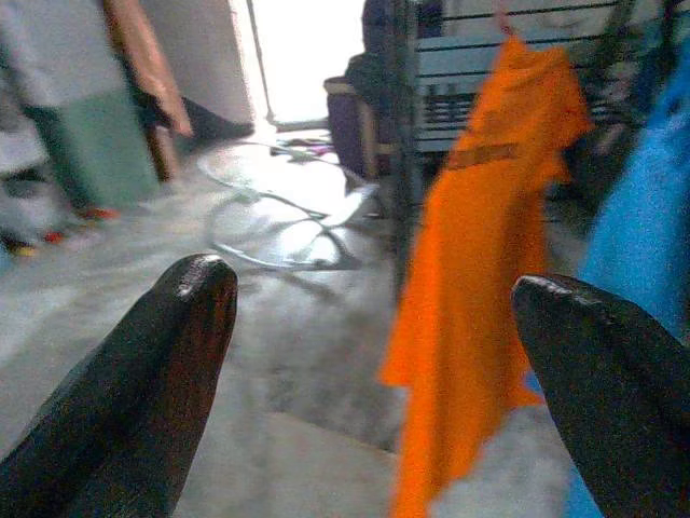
Along the camera's viewing axis, pixel x=406, y=452 is 543 mm out.
A straight line from pixel x=354, y=450 to pixel x=303, y=394 would be 192 mm long.
From the viewpoint of this photo, pixel x=354, y=450 is 917 mm away.
Pixel x=153, y=393 and pixel x=406, y=452 sit about 537 mm from each other.
The range from the camera to pixel x=153, y=393 is 63 mm.
The image puts pixel x=607, y=422 at a depth of 71 mm.
Between pixel x=303, y=394 and pixel x=654, y=496, the one lying at greater depth is pixel x=303, y=394.
